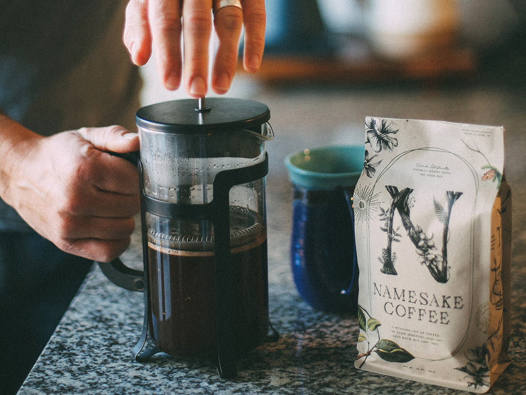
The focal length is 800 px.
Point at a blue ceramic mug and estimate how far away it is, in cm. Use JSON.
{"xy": [324, 226], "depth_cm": 66.6}
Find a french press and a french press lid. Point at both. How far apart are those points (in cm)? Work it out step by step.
French press: at (202, 228), depth ≈ 59.8 cm
French press lid: at (203, 115), depth ≈ 58.5 cm
Difference in the image plane ≈ 8.3 cm
Depth difference = 59.8 - 58.5 = 1.3 cm
Total distance = sqrt(difference in the image plane^2 + depth difference^2) = sqrt(8.3^2 + 1.3^2) = 8.4 cm
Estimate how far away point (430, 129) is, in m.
0.576
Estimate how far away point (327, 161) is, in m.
0.717
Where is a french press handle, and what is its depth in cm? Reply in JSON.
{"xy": [117, 265], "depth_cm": 67.3}
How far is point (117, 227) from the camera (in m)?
0.686
